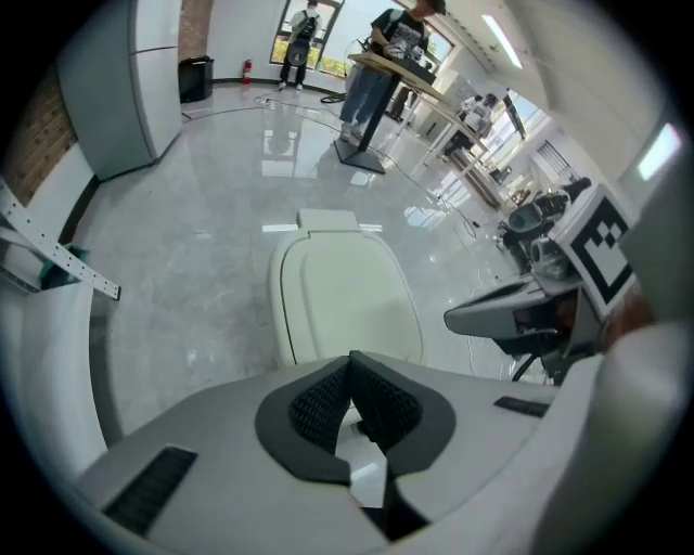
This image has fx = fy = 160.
<question>What's the camera's distance to the surface at (460, 249) (inches)? Round it. Write numbers in words.</question>
<answer>Forty-four inches</answer>
<question>quick q: the surface at (427, 170) under 40 inches from the cam?</question>
<answer>No</answer>
<question>How far is the surface at (223, 283) to the surface at (435, 272) (inches)? Round it. Write numbers in words.</question>
<answer>Forty inches</answer>
